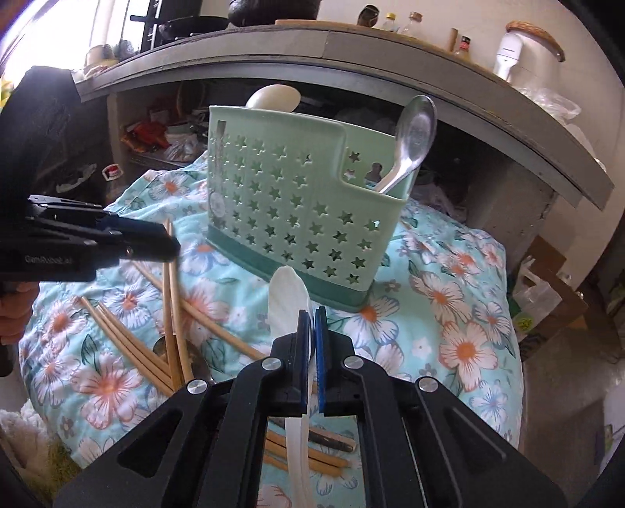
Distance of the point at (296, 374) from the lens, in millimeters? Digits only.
76
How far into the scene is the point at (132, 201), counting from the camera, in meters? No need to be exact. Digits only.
0.27
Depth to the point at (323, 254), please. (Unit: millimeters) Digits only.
182
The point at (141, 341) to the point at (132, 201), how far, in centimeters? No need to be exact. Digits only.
23
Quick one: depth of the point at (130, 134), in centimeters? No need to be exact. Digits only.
71
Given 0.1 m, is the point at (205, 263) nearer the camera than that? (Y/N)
N
